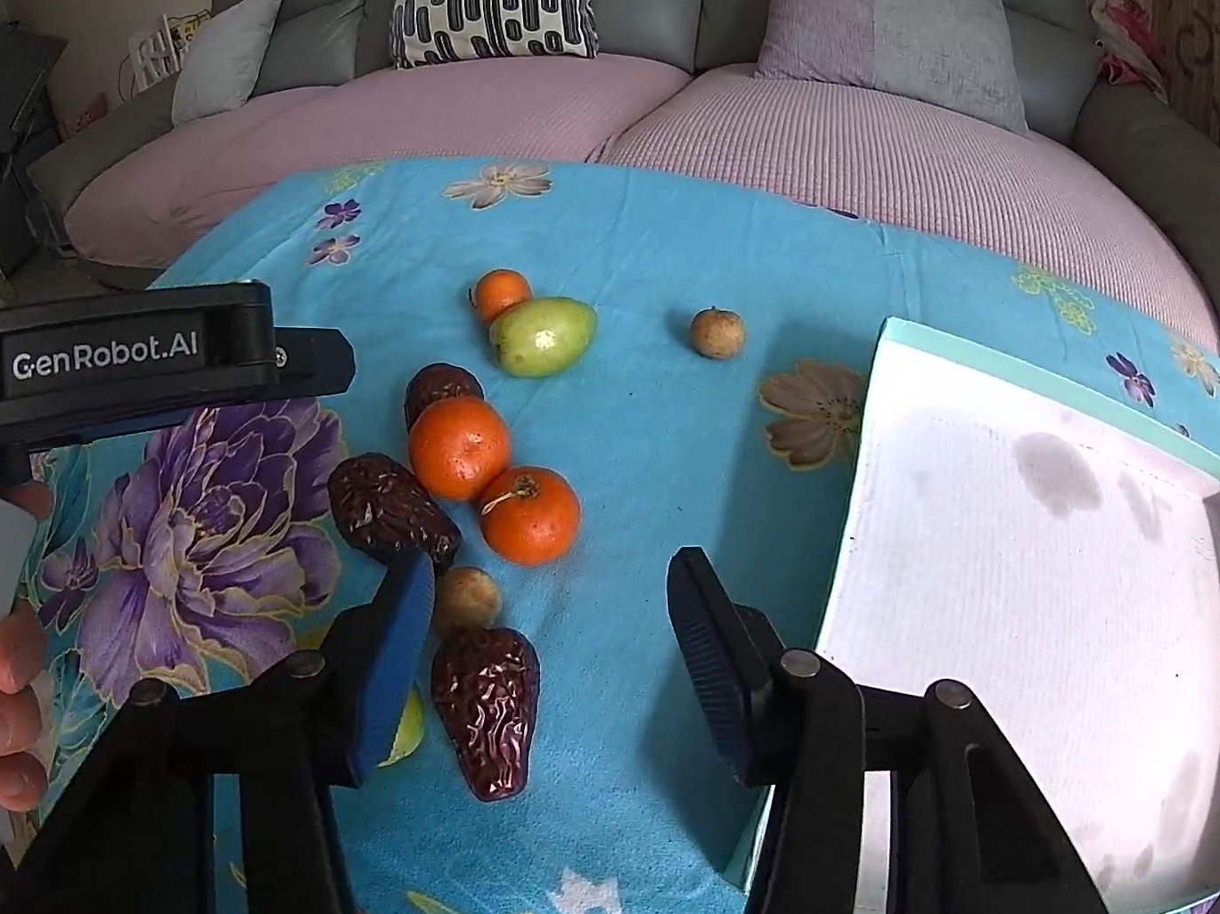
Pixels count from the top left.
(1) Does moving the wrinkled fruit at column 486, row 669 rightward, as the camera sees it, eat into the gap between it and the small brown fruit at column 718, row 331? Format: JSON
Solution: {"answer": "yes"}
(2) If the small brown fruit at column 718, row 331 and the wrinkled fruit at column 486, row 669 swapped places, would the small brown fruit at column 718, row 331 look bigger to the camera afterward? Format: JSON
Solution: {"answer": "yes"}
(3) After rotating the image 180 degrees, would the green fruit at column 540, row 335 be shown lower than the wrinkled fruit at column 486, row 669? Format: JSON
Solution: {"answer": "yes"}
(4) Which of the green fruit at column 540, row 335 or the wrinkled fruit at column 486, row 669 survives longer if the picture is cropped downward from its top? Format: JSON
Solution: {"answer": "the wrinkled fruit"}
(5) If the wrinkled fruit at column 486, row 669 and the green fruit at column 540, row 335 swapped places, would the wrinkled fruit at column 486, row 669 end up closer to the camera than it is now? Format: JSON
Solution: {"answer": "no"}
